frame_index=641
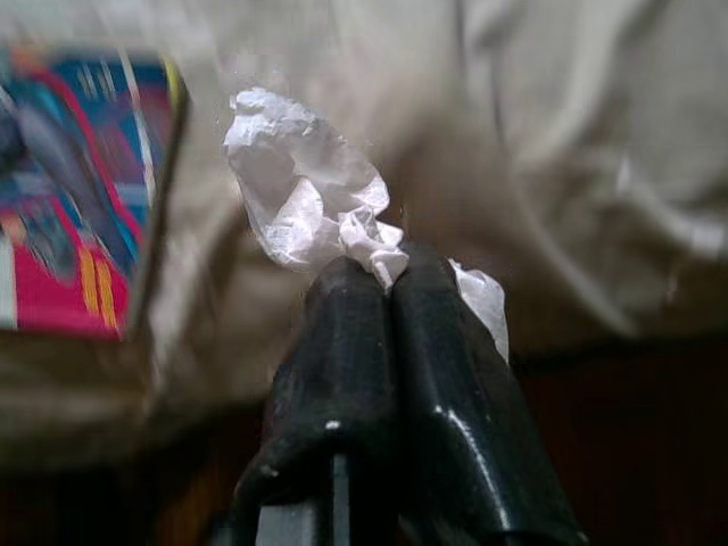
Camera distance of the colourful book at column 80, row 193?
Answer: 8.2 inches
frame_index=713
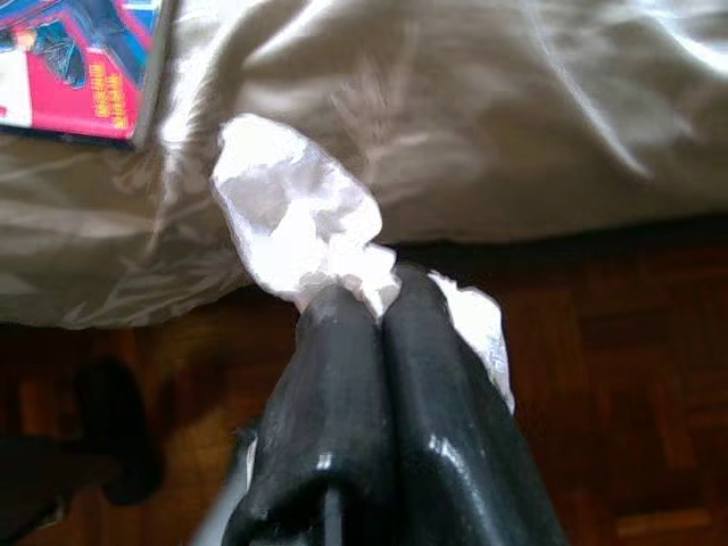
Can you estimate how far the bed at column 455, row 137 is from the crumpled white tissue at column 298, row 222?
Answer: 6.6 inches
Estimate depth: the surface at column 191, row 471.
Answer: 27.6 inches
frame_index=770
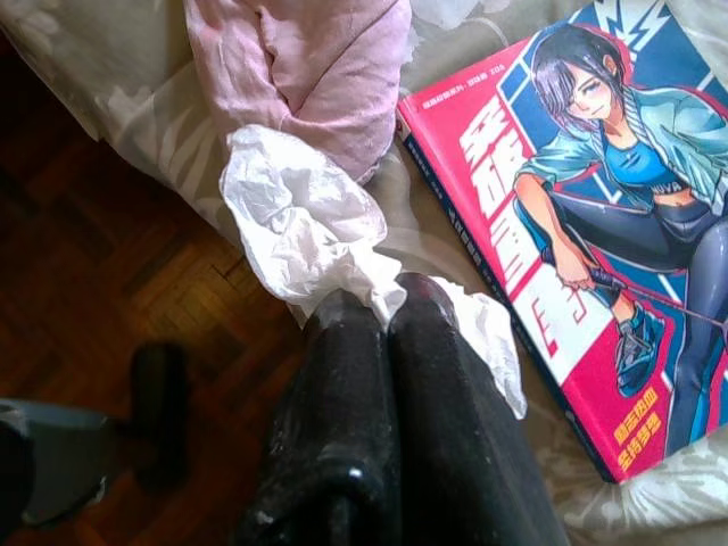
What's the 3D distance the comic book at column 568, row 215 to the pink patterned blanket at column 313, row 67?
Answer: 5.1 inches
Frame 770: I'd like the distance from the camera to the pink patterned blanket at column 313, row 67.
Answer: 7.4 inches
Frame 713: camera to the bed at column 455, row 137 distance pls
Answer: 9.8 inches
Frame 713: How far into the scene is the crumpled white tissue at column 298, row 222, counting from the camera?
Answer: 4.2 inches
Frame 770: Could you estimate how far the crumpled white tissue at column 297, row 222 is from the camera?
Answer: 4.0 inches
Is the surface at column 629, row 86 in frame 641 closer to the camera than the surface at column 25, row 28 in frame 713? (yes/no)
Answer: no
